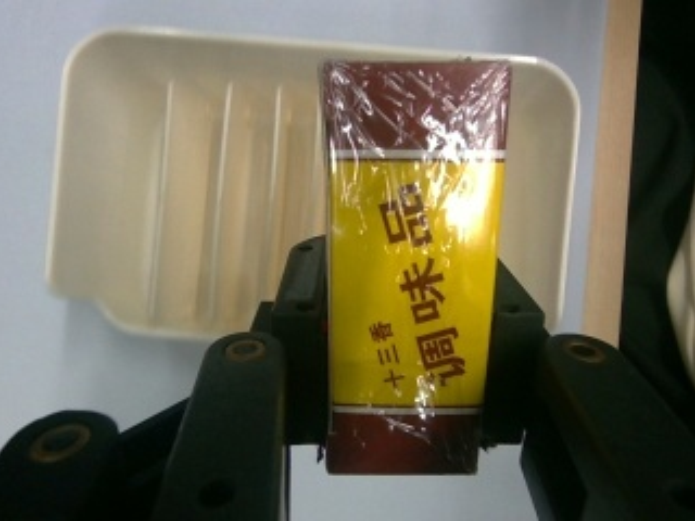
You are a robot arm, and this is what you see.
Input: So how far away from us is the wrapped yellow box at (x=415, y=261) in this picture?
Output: Roughly 2.9 in from the viewpoint.
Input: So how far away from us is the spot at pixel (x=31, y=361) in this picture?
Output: Roughly 11.8 in from the viewpoint.
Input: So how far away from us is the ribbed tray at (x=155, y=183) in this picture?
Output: Roughly 10.0 in from the viewpoint.
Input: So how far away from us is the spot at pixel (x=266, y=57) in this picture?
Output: Roughly 8.6 in from the viewpoint.
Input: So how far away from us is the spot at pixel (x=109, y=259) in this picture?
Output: Roughly 9.5 in from the viewpoint.
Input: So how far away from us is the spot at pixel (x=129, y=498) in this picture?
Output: Roughly 2.3 in from the viewpoint.
